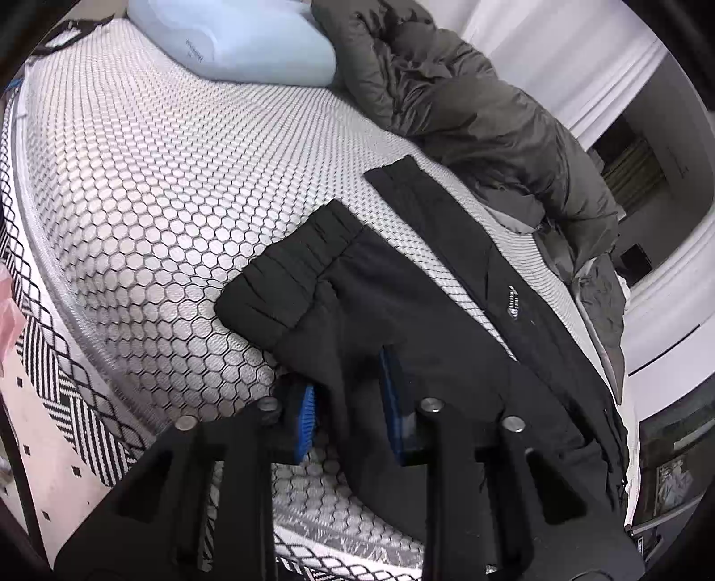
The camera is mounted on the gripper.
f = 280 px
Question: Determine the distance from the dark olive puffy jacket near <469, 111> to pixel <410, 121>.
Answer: Around 13.5cm

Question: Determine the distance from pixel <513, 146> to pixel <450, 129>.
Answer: Around 15.8cm

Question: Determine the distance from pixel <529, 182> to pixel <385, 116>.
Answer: Around 37.6cm

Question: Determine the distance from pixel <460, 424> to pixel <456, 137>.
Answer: Around 55.4cm

